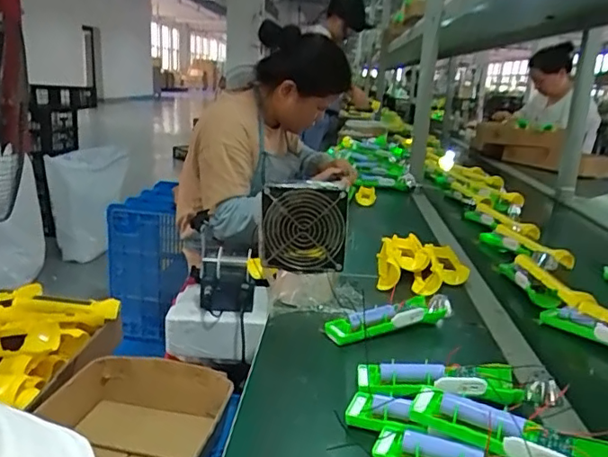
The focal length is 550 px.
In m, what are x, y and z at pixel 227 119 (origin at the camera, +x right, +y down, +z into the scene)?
(-0.180, -0.255, 1.274)

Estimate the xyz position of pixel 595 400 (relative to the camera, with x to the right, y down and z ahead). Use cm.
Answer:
(39.6, 23.4, 74.0)

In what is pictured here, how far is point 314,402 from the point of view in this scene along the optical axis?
1.835 feet

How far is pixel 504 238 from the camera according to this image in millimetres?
1087

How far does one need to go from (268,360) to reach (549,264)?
1.962ft

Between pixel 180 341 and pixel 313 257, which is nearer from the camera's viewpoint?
pixel 313 257

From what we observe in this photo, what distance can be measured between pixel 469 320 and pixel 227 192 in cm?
67.7

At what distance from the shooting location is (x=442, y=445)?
1.481ft

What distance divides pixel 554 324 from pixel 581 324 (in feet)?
0.146

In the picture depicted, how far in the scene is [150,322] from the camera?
2080 mm

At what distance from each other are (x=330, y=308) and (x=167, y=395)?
28.9 cm

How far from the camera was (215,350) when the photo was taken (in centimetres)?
111.4

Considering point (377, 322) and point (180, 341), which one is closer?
point (377, 322)

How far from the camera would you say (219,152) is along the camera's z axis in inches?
49.64

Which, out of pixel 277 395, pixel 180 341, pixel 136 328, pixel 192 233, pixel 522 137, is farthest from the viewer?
pixel 522 137

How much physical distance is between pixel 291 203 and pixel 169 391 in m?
0.342

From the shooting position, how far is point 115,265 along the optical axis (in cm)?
203.7

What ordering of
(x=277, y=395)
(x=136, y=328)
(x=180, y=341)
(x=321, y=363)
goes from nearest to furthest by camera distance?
(x=277, y=395) < (x=321, y=363) < (x=180, y=341) < (x=136, y=328)

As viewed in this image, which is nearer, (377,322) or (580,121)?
(377,322)

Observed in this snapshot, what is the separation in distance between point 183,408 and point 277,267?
0.261m

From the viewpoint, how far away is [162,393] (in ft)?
2.711

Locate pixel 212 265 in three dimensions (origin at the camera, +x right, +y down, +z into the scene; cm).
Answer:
(-18.7, 7.7, 111.9)

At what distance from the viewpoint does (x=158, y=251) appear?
204.5 cm
